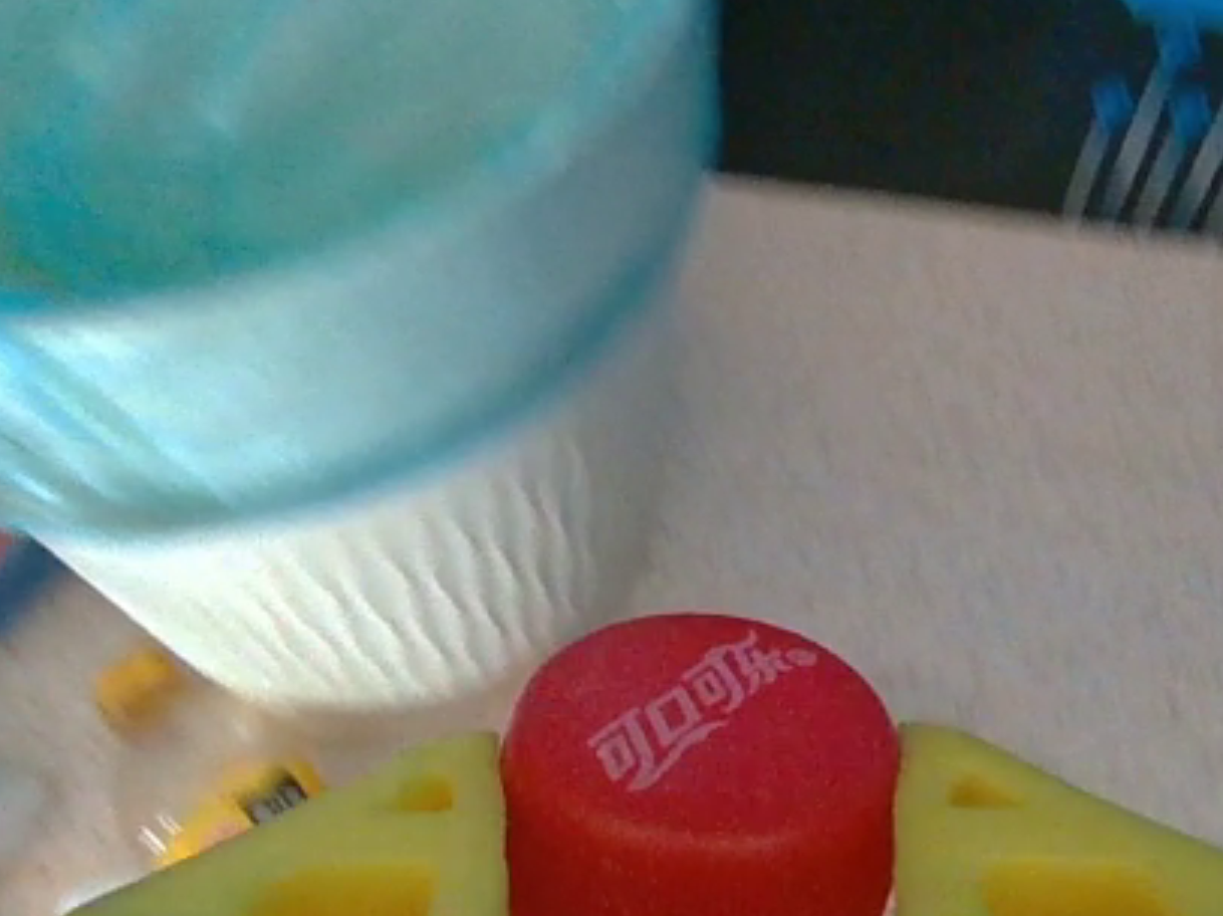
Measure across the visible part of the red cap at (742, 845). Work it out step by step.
True span ≈ 2.4 cm
Endpoints: (507, 845), (893, 845)
Span in pixels = 893 - 507 = 386 px
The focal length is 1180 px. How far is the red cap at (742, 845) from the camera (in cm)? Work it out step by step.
Distance = focal length × true span / span in pixels = 1180 × 2.4 / 386 = 7.3 cm
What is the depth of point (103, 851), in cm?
44.8
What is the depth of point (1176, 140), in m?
0.57
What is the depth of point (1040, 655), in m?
0.49
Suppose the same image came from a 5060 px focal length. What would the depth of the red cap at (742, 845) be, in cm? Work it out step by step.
Distance = focal length × true span / span in pixels = 5060 × 2.4 / 386 = 31.5 cm
